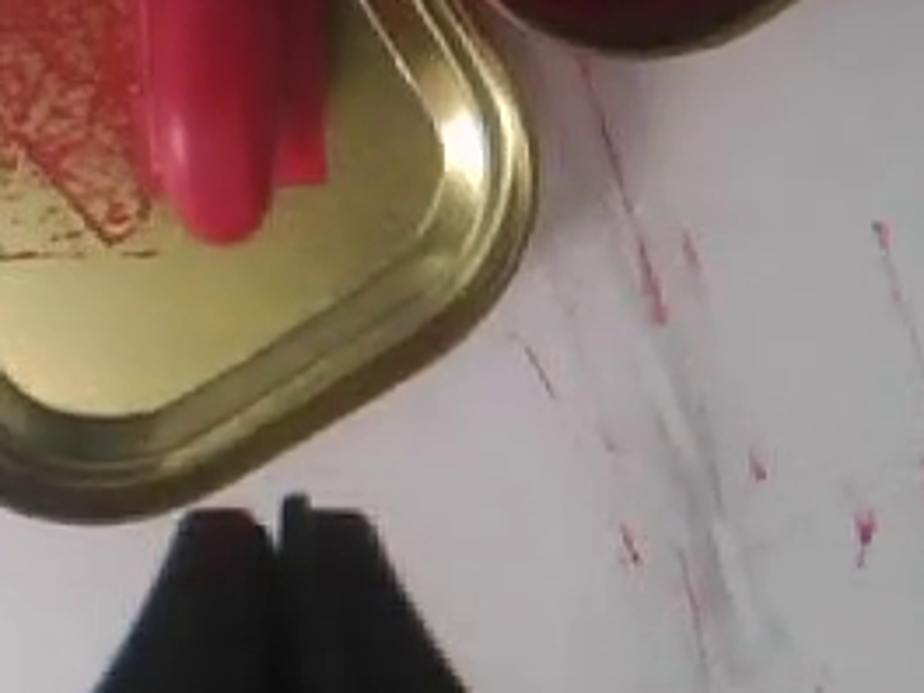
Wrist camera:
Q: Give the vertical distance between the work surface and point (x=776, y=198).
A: Its height is 0.000 m.
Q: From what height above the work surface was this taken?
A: The camera is at 0.209 m.
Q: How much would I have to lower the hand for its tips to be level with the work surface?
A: The drop is 0.103 m.
